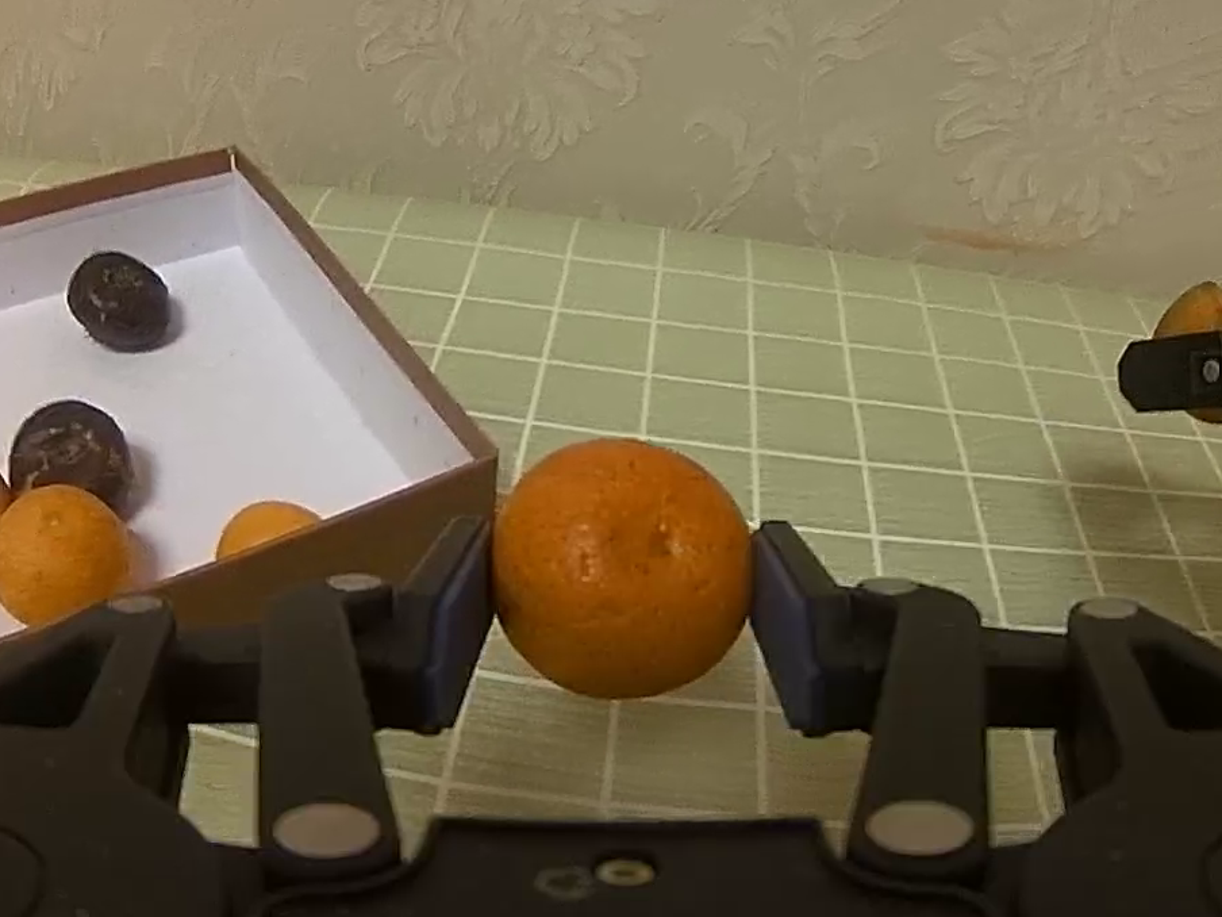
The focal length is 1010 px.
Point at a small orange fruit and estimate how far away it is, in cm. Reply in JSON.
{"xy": [54, 555], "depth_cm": 21.6}
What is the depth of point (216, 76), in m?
0.451
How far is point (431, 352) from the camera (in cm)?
36.3
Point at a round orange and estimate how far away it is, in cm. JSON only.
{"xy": [618, 543], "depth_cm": 13.8}
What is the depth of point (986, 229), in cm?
47.2
